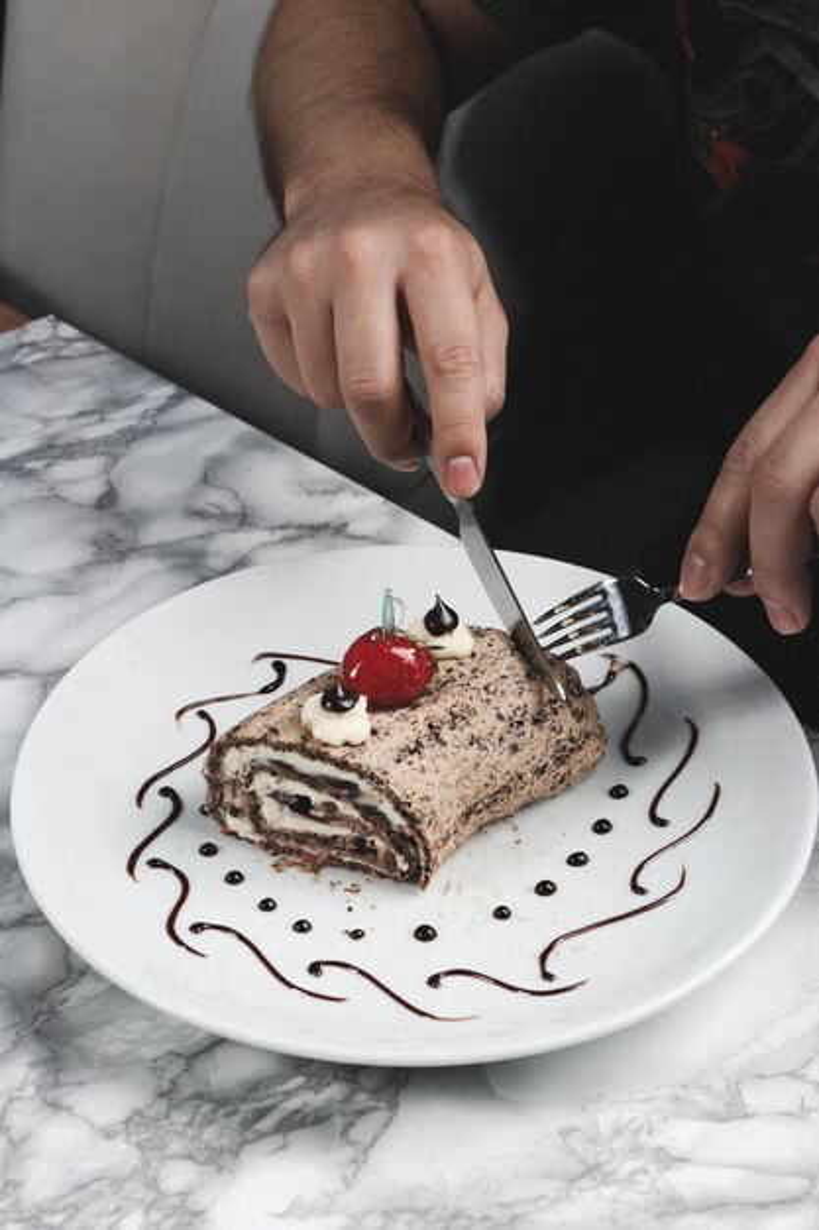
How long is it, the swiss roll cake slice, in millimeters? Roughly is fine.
130

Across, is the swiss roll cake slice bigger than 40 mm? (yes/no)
yes

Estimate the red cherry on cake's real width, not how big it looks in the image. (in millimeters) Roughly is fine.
29

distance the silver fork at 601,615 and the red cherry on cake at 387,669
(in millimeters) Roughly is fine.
80

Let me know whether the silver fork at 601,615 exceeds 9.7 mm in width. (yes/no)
yes

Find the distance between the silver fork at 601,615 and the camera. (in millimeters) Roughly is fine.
824

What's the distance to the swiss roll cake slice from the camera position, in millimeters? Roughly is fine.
782

